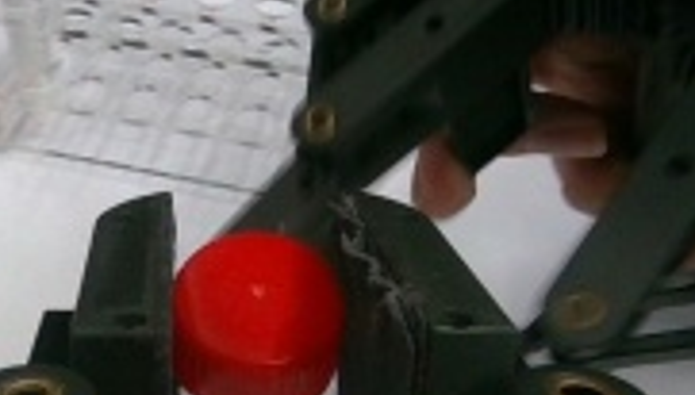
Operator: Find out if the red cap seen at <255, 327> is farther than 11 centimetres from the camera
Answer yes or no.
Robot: No
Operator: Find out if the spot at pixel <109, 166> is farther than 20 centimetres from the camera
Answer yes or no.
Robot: Yes
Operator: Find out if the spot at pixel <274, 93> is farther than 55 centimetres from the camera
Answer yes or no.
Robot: No
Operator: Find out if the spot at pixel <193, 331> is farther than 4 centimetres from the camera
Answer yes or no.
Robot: Yes
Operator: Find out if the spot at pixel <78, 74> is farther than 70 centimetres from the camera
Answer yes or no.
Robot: No
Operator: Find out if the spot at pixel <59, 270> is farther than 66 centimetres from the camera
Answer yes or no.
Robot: No
